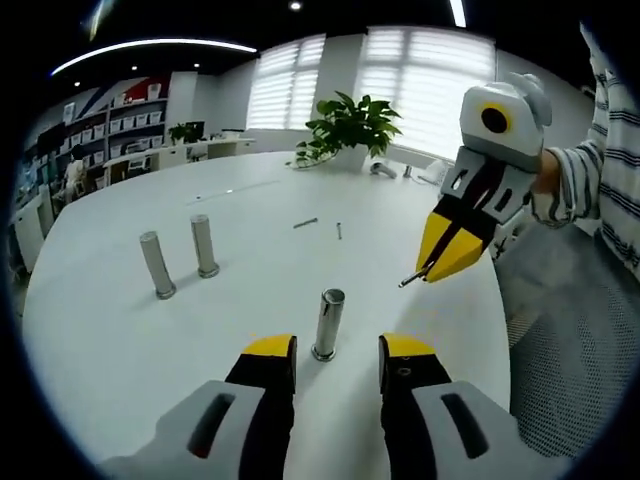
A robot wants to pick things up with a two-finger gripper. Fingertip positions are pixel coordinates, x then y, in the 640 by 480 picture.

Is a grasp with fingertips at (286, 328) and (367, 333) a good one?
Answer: Yes

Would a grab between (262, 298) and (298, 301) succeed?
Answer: No

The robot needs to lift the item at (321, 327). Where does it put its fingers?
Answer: [[308, 301], [351, 357]]

